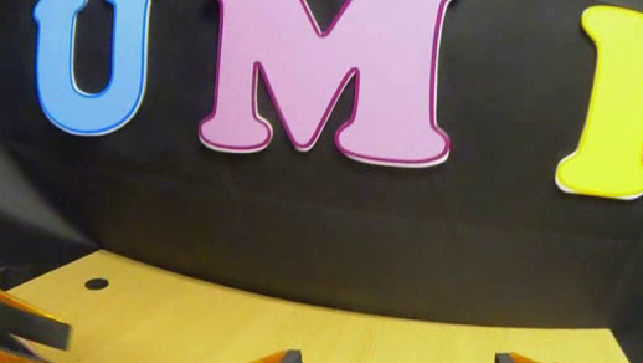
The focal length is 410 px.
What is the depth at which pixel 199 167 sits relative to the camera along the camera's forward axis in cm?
62.3

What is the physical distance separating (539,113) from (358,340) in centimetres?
47.1

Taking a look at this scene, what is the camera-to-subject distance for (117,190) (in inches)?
27.58

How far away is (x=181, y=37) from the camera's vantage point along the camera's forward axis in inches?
22.16

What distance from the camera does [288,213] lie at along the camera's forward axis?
0.605m

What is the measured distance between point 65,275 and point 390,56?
0.821m

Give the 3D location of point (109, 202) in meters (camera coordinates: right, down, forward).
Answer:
(-0.432, 0.045, 0.721)

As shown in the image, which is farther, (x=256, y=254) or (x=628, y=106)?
(x=256, y=254)

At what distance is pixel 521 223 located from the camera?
0.507 meters

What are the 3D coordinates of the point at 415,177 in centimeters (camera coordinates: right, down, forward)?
(12.7, -0.7, 52.9)

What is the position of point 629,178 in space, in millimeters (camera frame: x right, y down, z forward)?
(436, -5, 442)

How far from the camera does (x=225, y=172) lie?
0.611 m

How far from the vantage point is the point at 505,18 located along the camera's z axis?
437 millimetres

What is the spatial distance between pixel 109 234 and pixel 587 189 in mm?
894

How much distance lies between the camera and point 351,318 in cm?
64.6

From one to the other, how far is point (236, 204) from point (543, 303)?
20.84 inches

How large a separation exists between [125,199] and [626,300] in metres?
0.926

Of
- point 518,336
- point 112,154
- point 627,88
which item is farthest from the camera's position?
point 112,154

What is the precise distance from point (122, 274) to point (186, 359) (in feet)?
1.115

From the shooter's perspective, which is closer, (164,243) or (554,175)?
(554,175)

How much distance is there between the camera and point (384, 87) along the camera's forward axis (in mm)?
503

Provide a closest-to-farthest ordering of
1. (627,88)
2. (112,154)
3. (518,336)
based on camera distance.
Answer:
(627,88) < (518,336) < (112,154)

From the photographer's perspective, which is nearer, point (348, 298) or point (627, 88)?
point (627, 88)
